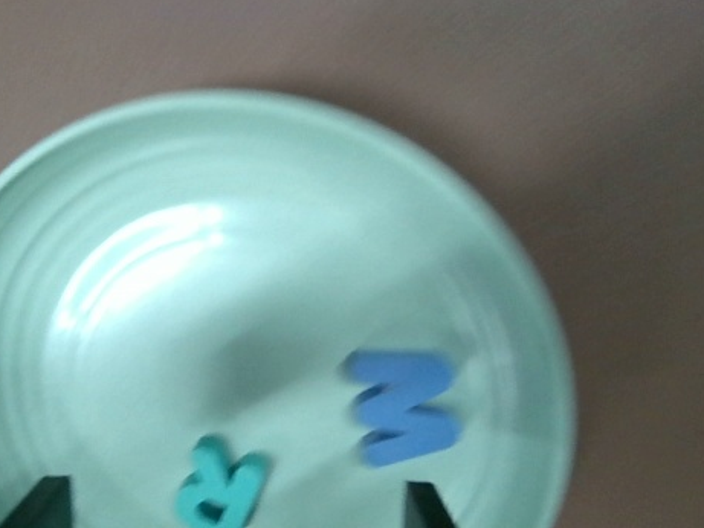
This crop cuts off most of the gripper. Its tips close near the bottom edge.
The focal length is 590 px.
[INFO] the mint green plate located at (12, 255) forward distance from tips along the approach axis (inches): 1
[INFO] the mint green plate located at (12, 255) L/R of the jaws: left
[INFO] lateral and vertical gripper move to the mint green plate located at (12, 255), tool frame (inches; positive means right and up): [-3, 3]
